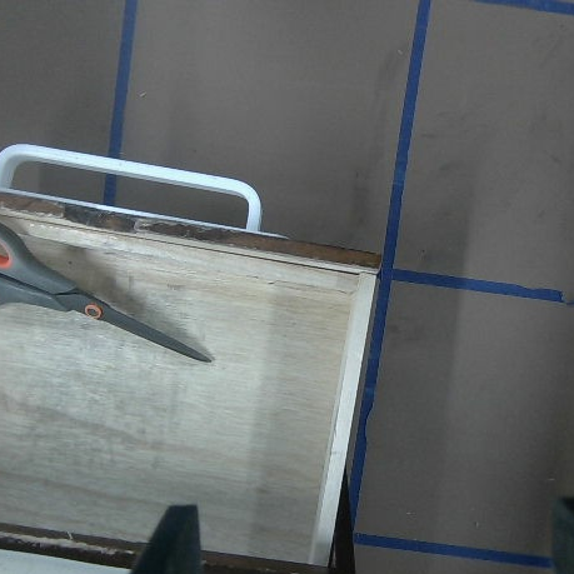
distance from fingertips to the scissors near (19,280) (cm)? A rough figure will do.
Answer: That's about 29 cm.
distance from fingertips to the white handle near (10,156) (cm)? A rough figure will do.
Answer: That's about 32 cm.
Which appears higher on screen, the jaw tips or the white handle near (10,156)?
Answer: In the shot, the white handle near (10,156) appears higher than the jaw tips.
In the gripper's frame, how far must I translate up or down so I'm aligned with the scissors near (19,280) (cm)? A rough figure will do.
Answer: Go 5 cm up.
